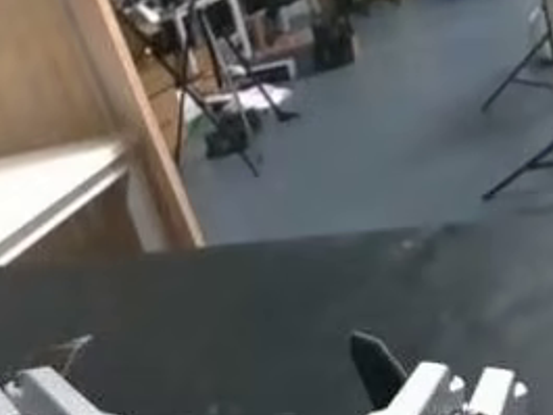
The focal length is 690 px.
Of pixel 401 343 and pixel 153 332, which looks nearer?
pixel 401 343

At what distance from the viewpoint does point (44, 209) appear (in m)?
1.082

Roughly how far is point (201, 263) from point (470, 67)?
3.675 metres

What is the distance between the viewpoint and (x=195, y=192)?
3496mm

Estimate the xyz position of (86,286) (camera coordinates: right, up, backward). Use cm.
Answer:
(-19.3, -8.0, -67.9)

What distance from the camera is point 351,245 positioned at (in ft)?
1.954

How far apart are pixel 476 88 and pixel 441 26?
1.878 m

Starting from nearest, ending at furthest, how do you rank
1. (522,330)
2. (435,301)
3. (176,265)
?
(522,330), (435,301), (176,265)

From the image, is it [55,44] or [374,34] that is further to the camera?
[374,34]

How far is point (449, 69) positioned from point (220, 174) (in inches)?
60.64

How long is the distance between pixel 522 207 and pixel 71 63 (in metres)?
1.493

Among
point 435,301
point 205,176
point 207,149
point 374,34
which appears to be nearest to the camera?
point 435,301

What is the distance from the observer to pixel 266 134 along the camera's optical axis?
13.448 ft

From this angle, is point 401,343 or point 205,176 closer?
point 401,343

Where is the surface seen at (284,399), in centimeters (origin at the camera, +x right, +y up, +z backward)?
(0.4, -11.9, -43.3)

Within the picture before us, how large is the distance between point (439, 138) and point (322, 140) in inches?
26.90

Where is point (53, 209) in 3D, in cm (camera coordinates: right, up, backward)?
(-37.1, -0.4, -110.4)

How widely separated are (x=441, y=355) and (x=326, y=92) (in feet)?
13.847

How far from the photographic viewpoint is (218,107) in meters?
4.661

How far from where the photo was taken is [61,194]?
113.0 cm

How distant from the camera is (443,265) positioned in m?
0.523

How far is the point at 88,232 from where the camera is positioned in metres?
1.423

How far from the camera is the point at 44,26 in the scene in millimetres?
1591
